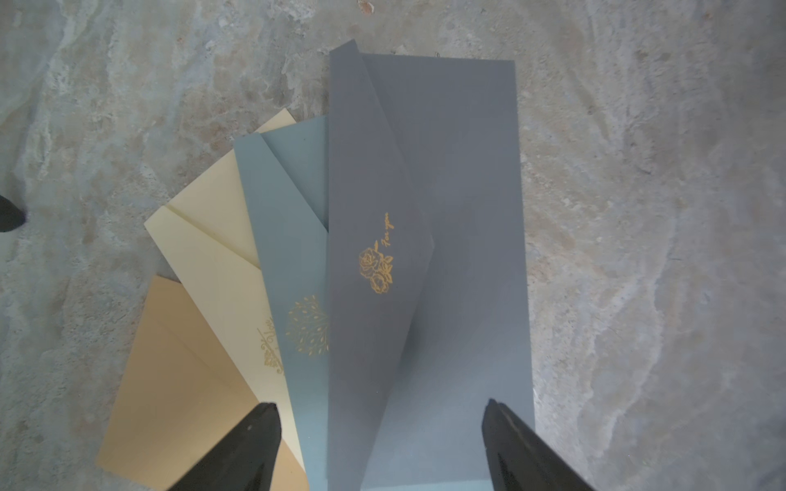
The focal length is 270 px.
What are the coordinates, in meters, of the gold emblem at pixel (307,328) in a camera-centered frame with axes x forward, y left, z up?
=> [0.151, 0.041, -0.036]
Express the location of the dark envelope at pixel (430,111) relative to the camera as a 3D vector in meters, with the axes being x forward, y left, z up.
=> [0.157, -0.027, 0.079]
